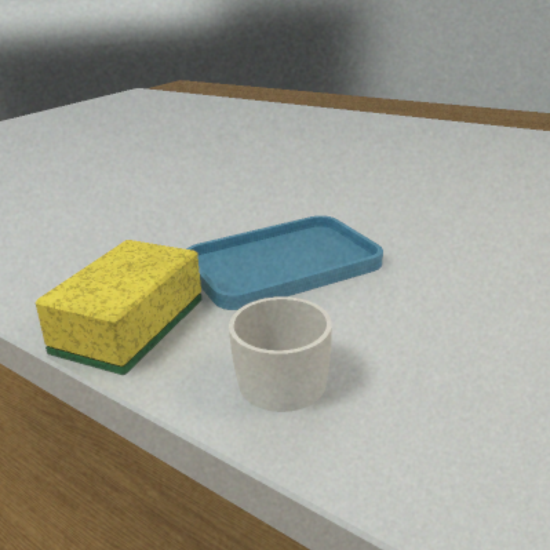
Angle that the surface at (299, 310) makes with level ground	89°
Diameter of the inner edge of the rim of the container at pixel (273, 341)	5.1 cm
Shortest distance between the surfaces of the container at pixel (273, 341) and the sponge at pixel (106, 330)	6.1 cm
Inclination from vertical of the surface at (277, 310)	1°
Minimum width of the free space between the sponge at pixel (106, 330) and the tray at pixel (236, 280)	0.6 cm
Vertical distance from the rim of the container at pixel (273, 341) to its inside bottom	3.8 cm
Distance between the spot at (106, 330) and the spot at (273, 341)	9.9 cm
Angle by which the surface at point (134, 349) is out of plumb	2°
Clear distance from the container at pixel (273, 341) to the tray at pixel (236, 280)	5.8 cm
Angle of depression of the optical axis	28°
